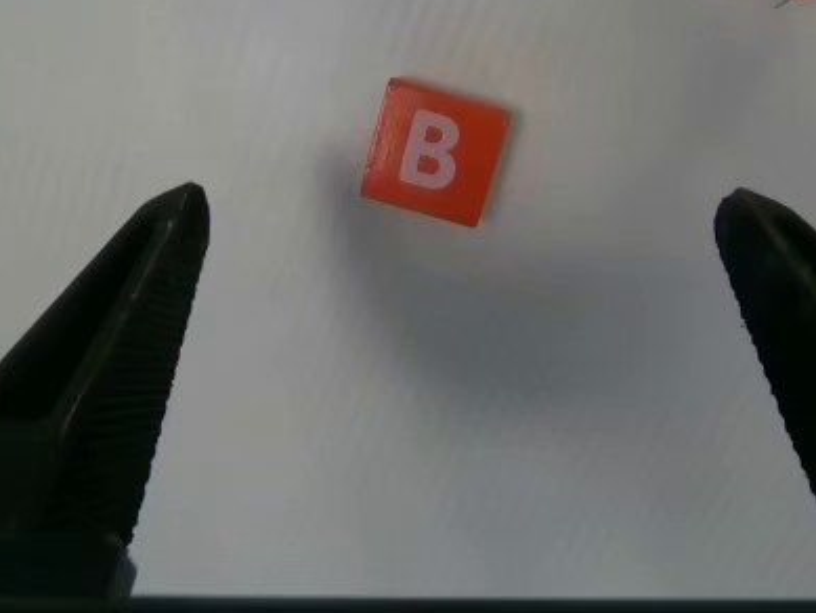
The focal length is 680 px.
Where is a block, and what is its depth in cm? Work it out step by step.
Pixel: (439, 141)
Edges: (375, 135), (494, 170)
Apparent size = √((494 - 375)² + (170 - 135)²) = 124 px
True size ≈ 2.9 cm
Depth = focal length · true size / apparent size = 680 · 2.9 / 124 = 15.9 cm
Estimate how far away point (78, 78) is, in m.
0.178
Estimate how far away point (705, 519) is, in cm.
19.2
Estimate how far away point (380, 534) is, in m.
0.200
